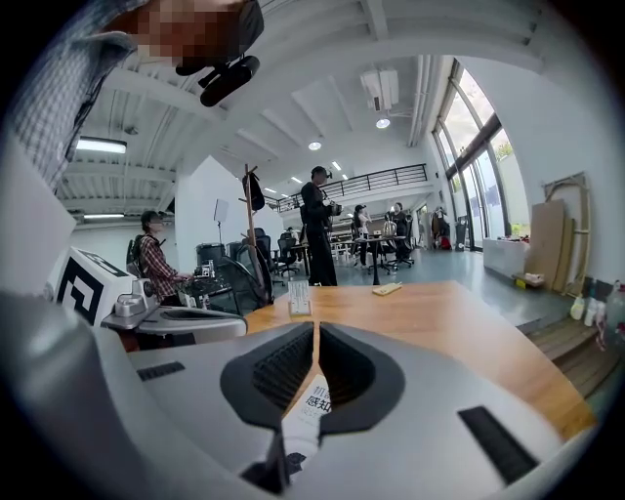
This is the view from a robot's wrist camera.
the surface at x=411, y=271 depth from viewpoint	2415 mm.
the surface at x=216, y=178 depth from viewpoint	3057 mm.
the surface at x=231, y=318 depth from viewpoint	136 mm.
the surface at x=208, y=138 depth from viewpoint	1505 mm.
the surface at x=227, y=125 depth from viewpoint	1350 mm.
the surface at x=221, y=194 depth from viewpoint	3199 mm.
